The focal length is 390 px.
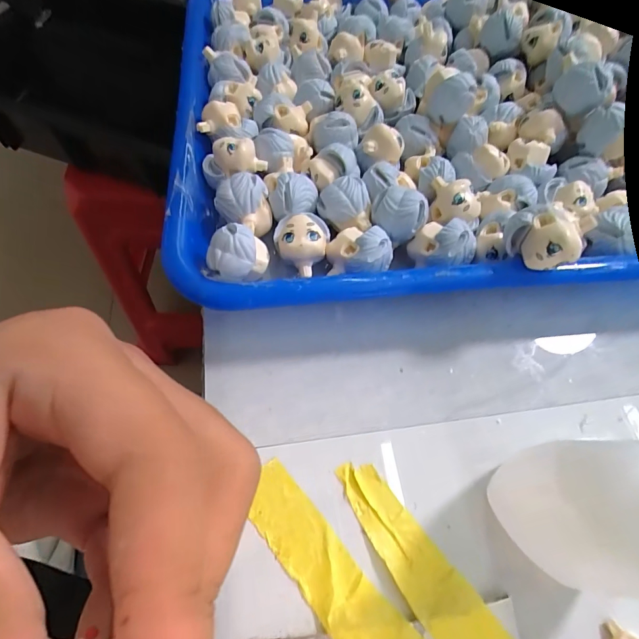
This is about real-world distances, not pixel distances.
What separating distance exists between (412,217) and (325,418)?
91mm

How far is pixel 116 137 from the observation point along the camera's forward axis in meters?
0.476

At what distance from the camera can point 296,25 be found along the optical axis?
22.8 centimetres

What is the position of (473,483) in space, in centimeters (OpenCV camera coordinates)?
(5.9, 6.3, 14.8)

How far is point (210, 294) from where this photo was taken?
14.8cm

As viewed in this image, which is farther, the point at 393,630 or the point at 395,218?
the point at 395,218

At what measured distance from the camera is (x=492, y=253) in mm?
169

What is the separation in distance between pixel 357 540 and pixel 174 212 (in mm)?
146

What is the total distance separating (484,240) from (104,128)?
48.7 cm

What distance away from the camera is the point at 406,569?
5.23 inches

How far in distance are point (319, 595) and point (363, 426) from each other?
5.9cm

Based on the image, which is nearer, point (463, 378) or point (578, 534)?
point (578, 534)

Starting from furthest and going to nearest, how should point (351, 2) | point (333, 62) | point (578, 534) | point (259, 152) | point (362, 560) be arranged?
point (351, 2) > point (333, 62) > point (259, 152) > point (362, 560) > point (578, 534)

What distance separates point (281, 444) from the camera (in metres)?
0.152

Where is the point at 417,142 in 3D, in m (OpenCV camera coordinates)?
(0.050, -0.090, 0.198)

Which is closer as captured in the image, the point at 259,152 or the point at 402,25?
the point at 259,152

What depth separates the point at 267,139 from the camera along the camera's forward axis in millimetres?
186

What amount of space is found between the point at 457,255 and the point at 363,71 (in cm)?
13.1

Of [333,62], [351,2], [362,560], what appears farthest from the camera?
[351,2]

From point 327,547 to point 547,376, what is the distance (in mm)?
115

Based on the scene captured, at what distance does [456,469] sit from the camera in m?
0.151

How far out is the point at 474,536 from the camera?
14.0 cm

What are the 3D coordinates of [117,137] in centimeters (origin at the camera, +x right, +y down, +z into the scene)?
(-24.8, -22.3, 47.8)
